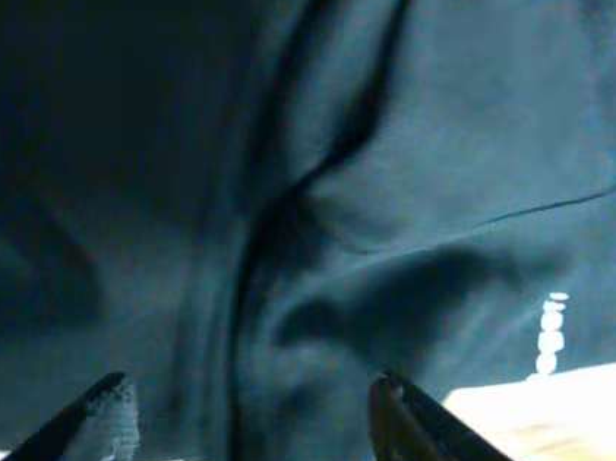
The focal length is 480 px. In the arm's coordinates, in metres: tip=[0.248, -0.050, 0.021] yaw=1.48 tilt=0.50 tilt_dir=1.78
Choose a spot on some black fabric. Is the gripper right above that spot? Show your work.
Black fabric: pixel (271, 174)
Spot straight below the gripper: (190, 321)
Gap right in the picture ≈ 0.023 m
Gap up in the picture ≈ 0.036 m
Picture right, in the arm's axes = (cos(yaw), sin(yaw)) = (cos(1.48), sin(1.48)) = (0.091, 0.996)
Picture up, in the arm's axes = (-sin(yaw), cos(yaw)) = (-0.996, 0.091)
Move = gap right · picture right + gap up · picture up = 0.023 · (0.091, 0.996) + 0.036 · (-0.996, 0.091) = (-0.034, 0.026) m
Goal = tip + move = (0.248, -0.050) + (-0.034, 0.026) = (0.214, -0.024) m
Length of the move = √((-0.034)² + 0.026²) = 0.043 m
Lined up (within 0.02 m)? 0.043 ≥ 0.02, so no
